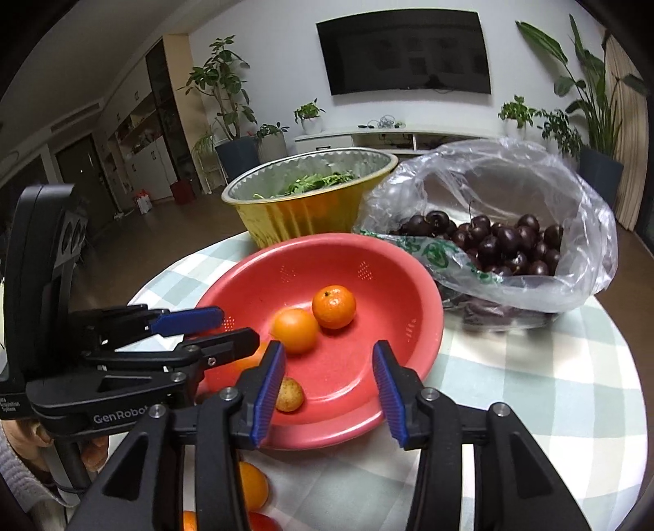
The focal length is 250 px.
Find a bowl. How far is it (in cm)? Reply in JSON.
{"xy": [398, 301], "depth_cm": 20.0}
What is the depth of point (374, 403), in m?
0.116
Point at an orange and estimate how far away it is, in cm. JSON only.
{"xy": [334, 303], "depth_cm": 21.3}
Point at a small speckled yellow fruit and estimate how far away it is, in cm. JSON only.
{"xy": [291, 395], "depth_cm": 16.0}
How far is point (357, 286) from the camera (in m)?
0.242
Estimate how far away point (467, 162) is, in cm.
21.5
